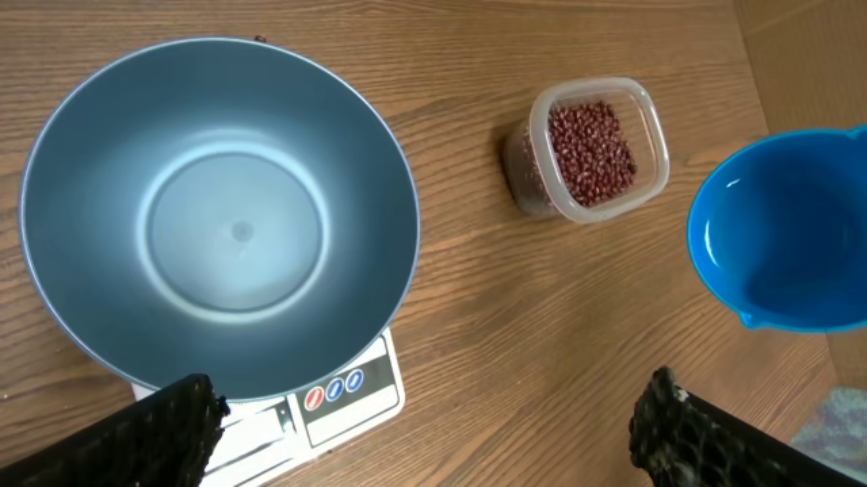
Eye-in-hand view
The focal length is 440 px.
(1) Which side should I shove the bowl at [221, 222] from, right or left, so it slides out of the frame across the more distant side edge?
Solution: left
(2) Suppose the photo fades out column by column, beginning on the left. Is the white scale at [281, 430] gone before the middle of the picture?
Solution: yes
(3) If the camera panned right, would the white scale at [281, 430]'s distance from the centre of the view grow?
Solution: yes
